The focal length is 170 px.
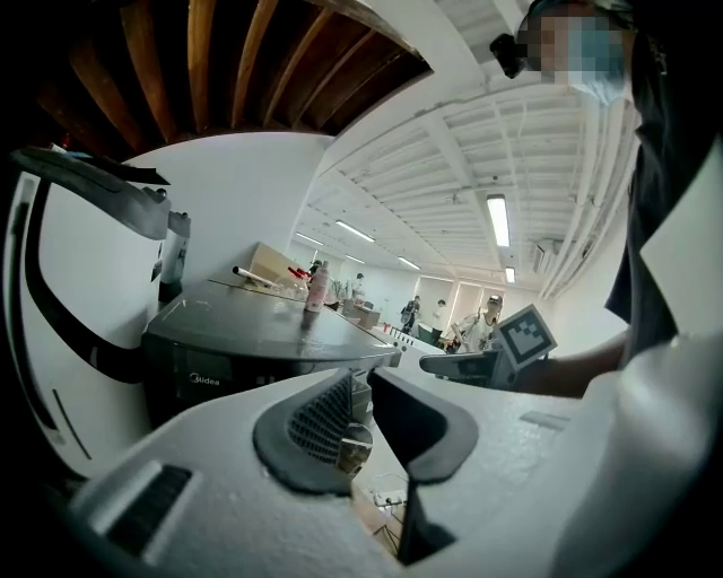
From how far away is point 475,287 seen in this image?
4862 millimetres

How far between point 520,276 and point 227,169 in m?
6.009

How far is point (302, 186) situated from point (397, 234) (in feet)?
10.363

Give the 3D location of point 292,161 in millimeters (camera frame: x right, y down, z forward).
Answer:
(-701, -1250, 1414)

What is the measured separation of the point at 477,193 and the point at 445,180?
1.615 ft

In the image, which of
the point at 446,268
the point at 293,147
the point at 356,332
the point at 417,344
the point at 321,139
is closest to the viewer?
the point at 356,332

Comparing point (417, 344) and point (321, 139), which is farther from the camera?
point (417, 344)

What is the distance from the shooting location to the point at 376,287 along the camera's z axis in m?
5.484

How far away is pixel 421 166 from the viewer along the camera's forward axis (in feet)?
6.169

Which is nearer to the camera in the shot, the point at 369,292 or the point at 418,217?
the point at 418,217

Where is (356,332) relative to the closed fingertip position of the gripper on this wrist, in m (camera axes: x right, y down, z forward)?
(-0.028, 0.105, 0.471)

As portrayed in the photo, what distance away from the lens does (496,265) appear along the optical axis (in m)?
3.881

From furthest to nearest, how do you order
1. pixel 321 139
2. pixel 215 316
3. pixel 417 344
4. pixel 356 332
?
pixel 417 344 → pixel 321 139 → pixel 356 332 → pixel 215 316

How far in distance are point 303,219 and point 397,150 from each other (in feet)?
12.494

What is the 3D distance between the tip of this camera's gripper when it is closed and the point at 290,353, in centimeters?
23.4

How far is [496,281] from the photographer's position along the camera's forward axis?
4450 mm

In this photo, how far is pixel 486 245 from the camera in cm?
319.5

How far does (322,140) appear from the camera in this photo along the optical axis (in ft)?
5.008

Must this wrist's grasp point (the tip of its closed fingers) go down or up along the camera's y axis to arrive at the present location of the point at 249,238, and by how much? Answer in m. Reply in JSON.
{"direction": "up", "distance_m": 0.497}

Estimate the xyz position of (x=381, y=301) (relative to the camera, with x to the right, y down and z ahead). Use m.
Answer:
(0.592, 0.474, 5.300)

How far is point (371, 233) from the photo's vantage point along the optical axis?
475.1 centimetres

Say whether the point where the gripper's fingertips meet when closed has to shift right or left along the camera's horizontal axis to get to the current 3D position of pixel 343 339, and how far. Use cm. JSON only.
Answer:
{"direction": "left", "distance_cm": 6.0}

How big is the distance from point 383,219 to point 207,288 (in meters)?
3.771

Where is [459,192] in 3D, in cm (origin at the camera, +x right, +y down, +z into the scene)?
(117.0, -114.4, 175.2)

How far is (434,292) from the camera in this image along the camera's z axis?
16.749ft

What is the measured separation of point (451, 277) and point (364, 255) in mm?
2916
